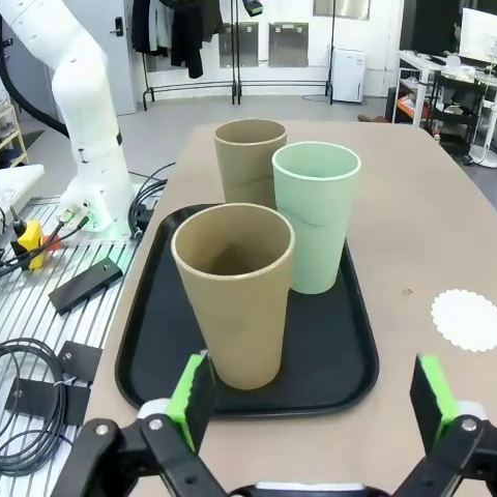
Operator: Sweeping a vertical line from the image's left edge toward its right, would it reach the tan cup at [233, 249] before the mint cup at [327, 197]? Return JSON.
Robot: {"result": "yes"}
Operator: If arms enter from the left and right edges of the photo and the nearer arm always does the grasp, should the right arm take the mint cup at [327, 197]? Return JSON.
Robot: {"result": "yes"}
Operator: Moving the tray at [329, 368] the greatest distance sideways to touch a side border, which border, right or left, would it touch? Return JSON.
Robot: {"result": "left"}
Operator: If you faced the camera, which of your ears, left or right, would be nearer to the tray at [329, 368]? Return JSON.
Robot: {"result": "left"}
